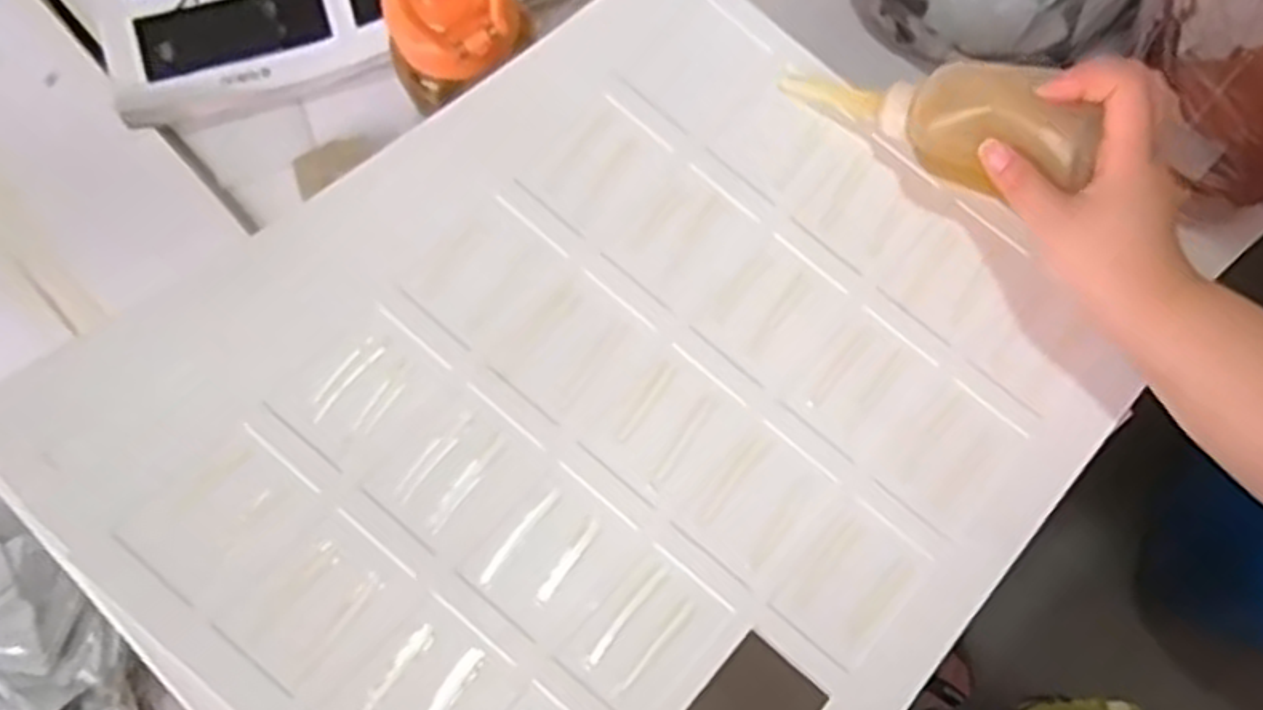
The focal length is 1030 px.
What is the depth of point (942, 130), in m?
0.502
